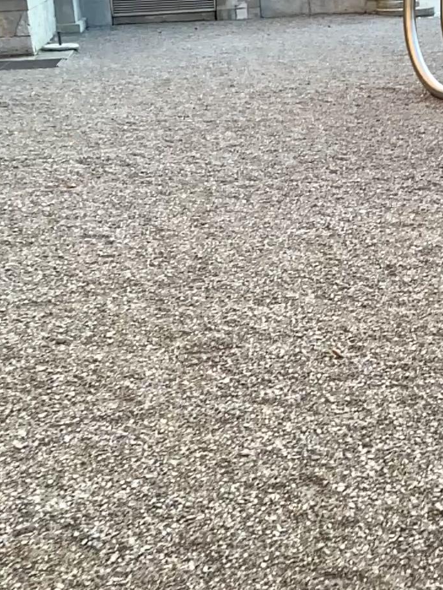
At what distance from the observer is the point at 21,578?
111 inches

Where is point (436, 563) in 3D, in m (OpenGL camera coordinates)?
(0.58, -0.72, -2.73)

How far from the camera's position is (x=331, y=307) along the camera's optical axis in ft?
15.3

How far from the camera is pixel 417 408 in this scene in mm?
3635

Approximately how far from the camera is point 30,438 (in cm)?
362

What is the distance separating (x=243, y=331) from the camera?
445 cm

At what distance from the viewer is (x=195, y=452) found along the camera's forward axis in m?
3.44

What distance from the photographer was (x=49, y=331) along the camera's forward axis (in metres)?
4.59

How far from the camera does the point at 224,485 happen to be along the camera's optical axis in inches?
126

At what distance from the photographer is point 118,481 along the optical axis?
3.28 metres
